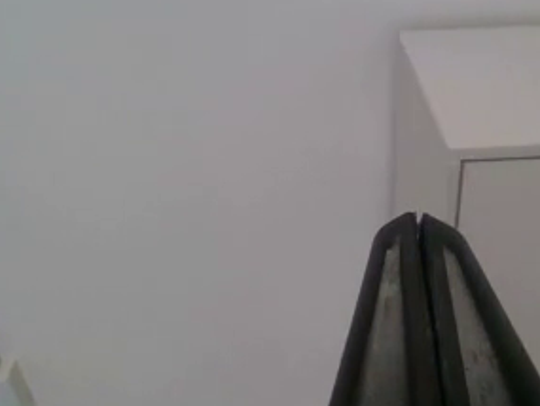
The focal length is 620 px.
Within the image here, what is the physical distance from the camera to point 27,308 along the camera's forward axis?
2.522 ft

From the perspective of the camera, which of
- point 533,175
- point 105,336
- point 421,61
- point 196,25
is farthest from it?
point 105,336

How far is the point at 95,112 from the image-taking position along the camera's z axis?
63.8cm

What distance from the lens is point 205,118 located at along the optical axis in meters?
0.637

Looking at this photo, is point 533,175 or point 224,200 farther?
point 224,200

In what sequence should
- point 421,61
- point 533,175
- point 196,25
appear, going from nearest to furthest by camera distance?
point 533,175 → point 421,61 → point 196,25

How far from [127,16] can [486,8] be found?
0.322 meters

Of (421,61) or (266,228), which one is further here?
(266,228)

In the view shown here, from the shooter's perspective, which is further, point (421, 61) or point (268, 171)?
point (268, 171)

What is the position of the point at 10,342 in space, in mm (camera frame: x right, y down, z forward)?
(-309, 170, 797)

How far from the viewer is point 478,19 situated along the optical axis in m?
0.575

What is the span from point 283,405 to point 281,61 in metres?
0.482

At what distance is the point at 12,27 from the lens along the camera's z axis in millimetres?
601

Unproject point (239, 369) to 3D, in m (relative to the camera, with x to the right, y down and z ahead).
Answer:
(-0.039, 0.217, 0.818)

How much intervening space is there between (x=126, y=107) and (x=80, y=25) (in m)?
0.080

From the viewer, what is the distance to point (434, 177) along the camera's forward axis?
0.416 m

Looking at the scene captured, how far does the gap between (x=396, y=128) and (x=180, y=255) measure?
282mm

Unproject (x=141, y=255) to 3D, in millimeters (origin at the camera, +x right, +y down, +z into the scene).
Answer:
(-141, 59, 725)

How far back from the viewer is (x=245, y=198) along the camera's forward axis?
681 mm

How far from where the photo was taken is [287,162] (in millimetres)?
657

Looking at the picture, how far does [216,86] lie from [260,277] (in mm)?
232

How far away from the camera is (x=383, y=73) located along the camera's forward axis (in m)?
0.603

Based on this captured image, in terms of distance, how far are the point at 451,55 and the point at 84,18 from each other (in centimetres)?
32.2
